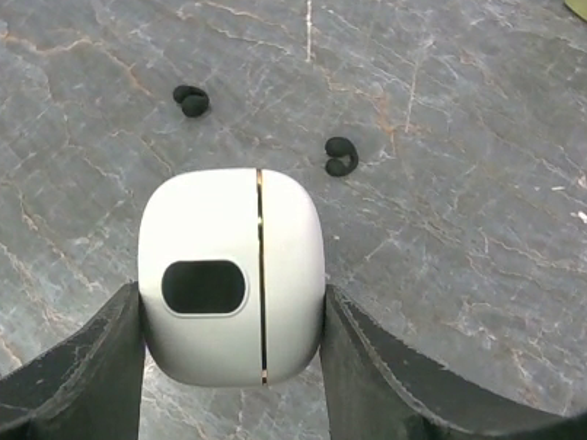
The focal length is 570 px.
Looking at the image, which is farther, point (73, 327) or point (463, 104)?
point (463, 104)

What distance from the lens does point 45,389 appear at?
80 mm

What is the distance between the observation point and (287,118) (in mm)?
399

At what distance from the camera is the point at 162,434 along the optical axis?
31.6cm

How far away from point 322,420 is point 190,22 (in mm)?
301

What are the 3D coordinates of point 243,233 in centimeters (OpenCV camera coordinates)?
(-1.1, 0.3, 12.7)

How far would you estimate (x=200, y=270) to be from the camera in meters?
0.126

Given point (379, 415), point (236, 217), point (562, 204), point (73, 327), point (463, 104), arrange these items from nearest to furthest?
point (379, 415) → point (236, 217) → point (73, 327) → point (562, 204) → point (463, 104)

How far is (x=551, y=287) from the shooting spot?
13.98 inches

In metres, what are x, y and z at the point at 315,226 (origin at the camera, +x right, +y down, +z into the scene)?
(0.005, 0.002, 0.134)

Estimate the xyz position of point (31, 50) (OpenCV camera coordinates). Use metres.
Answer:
(-0.201, -0.131, 0.420)

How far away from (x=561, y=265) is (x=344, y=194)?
0.138 meters

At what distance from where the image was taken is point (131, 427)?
0.373 ft

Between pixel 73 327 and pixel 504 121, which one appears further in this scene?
pixel 504 121

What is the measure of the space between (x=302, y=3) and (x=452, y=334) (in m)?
0.267

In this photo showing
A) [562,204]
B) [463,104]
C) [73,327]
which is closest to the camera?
[73,327]

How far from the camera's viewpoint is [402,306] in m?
0.348

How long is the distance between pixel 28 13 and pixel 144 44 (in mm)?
103

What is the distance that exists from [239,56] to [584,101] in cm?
24.3

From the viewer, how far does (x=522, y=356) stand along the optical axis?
33.9 cm

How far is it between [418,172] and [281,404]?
173mm

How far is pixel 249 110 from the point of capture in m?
0.401

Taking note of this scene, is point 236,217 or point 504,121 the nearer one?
point 236,217
